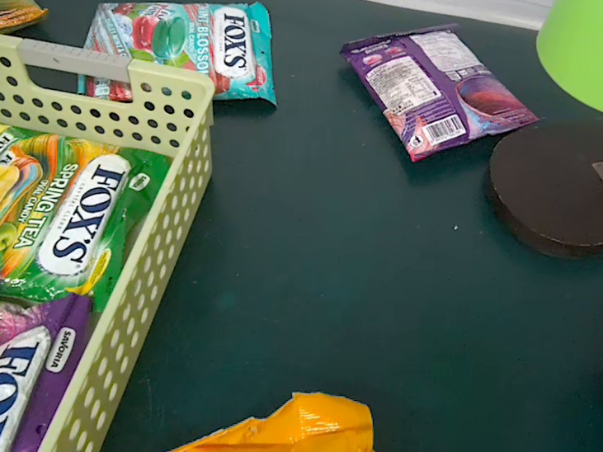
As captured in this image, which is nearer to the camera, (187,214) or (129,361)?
(129,361)

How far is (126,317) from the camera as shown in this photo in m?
0.329

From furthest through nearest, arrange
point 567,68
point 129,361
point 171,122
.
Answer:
point 171,122 > point 129,361 > point 567,68

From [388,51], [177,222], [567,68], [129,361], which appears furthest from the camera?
[388,51]

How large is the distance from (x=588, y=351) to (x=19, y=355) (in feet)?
1.195

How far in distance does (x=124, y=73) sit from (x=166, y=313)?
16.3 cm

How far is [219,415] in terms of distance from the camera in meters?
0.352

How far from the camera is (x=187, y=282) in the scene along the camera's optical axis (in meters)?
0.402

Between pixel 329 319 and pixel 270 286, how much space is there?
1.89 inches

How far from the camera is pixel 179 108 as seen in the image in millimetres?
419

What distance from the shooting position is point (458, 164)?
0.486 meters

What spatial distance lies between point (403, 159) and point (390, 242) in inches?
3.51

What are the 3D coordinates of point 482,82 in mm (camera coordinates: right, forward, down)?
(180, 521, -132)

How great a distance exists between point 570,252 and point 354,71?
250 mm

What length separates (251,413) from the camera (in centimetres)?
35.2

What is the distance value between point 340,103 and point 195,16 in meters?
0.164

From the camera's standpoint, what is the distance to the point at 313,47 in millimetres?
572

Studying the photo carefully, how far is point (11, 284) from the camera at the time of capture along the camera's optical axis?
1.216 ft

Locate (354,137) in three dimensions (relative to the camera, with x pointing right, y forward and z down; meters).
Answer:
(0.051, 0.497, -0.076)

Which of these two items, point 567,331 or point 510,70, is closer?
point 567,331

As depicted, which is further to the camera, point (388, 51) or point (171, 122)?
point (388, 51)

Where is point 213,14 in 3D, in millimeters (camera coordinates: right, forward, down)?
(-85, 547, -197)

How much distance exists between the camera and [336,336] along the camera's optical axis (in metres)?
0.384
